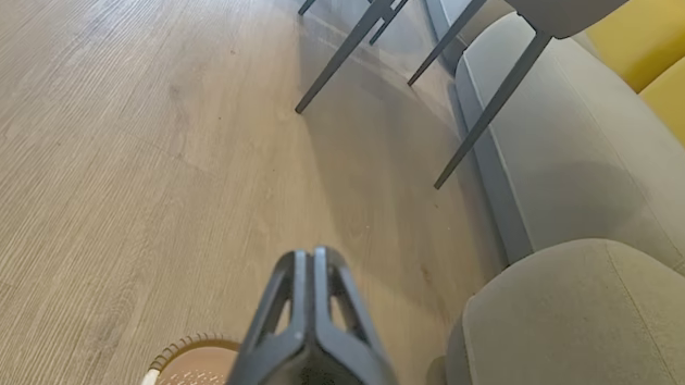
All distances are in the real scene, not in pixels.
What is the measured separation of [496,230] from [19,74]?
1049 mm

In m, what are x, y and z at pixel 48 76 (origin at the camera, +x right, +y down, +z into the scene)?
(-0.442, -0.175, 0.780)

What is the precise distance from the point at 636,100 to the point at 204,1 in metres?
1.21

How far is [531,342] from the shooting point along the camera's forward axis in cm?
66.0

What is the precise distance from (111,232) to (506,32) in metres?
1.40

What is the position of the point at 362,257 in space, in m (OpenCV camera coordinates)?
(0.034, 0.113, 0.933)

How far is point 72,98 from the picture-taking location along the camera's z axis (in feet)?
2.56

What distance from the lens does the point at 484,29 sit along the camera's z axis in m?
1.84

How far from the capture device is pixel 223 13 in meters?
1.23

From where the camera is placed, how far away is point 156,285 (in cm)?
65.2

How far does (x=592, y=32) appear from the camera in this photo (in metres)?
2.26

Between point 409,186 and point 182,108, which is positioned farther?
point 409,186

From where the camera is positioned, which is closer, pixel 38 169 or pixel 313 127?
pixel 38 169

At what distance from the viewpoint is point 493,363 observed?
0.69m

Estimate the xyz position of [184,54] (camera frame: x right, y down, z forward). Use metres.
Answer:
(-0.310, -0.270, 1.031)

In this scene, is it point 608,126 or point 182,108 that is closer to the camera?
point 182,108

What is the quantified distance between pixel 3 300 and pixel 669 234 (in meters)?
0.98

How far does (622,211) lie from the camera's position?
3.206ft

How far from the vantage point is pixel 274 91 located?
3.724 feet

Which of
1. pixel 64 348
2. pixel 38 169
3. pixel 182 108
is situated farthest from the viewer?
pixel 182 108

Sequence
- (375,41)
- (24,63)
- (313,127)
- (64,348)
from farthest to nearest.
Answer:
(375,41)
(313,127)
(24,63)
(64,348)

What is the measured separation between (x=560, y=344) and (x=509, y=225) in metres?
0.63

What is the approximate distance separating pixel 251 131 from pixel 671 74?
162.1cm
